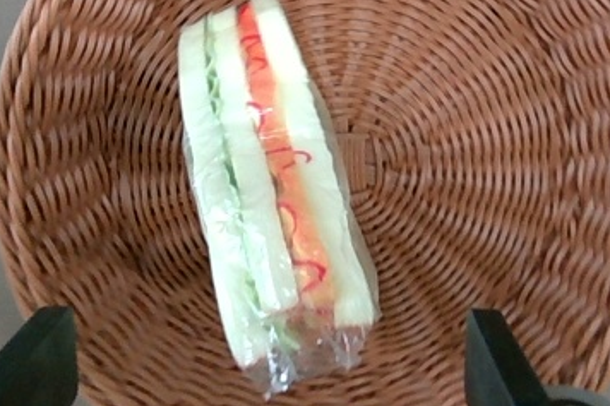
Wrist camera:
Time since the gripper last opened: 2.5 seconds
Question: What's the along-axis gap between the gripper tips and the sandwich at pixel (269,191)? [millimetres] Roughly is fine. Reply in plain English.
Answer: I'd say 80 millimeters.

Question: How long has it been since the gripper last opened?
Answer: It has been 2.5 seconds since the gripper last opened.

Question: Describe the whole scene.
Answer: A plastic-wrapped sandwich with white bread and green and orange-red fillings lies in a round brown wicker basket, seen from above. Two dark gripper fingers show at the lower left and lower right, and the basket has nothing else in it.

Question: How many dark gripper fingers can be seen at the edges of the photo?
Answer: Two dark gripper fingers can be seen.

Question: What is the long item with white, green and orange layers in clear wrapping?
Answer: It looks like a sandwich wrapped in clear plastic.

